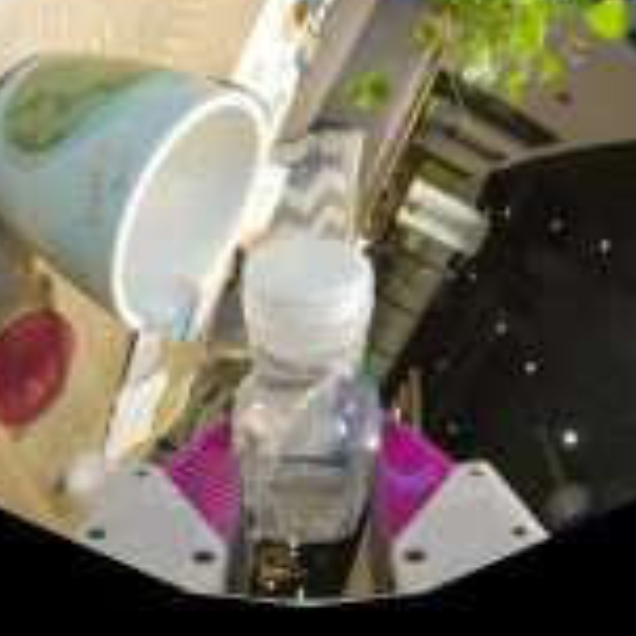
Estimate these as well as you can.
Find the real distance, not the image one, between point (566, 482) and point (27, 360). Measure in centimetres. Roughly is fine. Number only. 326
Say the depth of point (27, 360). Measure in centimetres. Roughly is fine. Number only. 17
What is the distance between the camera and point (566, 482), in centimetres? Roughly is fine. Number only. 220
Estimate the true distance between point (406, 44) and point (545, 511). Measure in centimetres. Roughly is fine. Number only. 335
